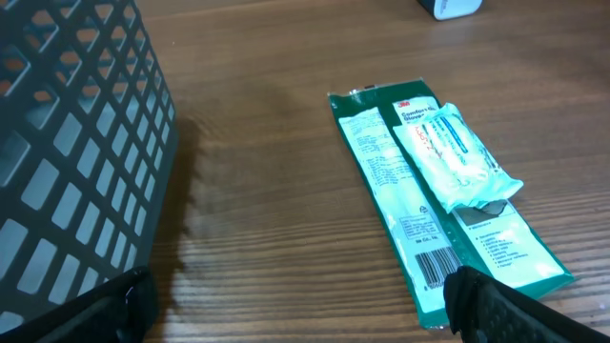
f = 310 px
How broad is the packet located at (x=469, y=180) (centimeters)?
Side to side, the width of the packet located at (x=469, y=180) is about 6.6 cm.
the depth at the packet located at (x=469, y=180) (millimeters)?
Measured from the camera, the packet located at (x=469, y=180) is 294 mm away.
